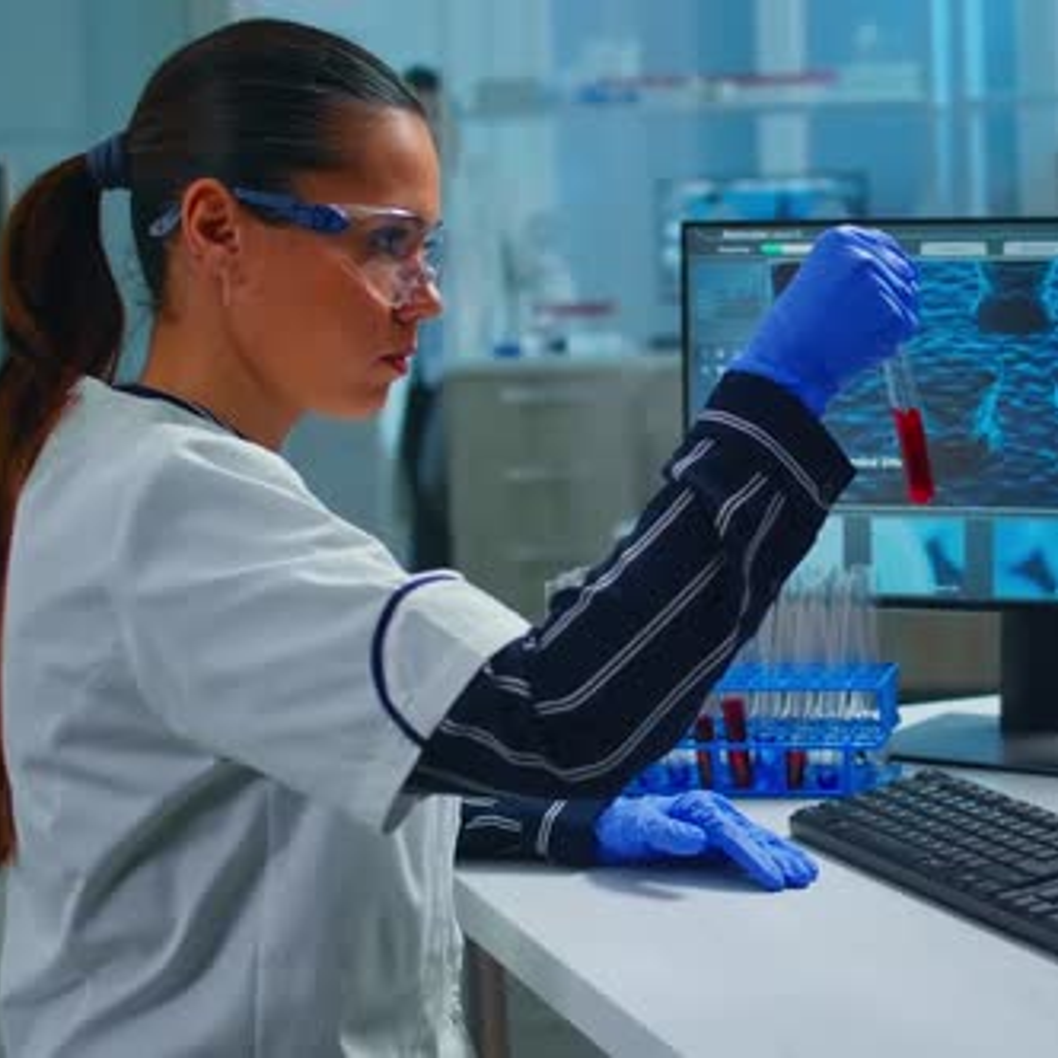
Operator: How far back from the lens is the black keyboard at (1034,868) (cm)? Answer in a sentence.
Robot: The camera sees the black keyboard at (1034,868) at a depth of 241.5 cm.
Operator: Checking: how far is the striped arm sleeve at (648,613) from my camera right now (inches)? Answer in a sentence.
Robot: In camera coordinates, the striped arm sleeve at (648,613) has a depth of 81.3 in.
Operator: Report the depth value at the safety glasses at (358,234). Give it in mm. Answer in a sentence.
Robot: Along the camera's viewing axis, the safety glasses at (358,234) is 2205 mm out.
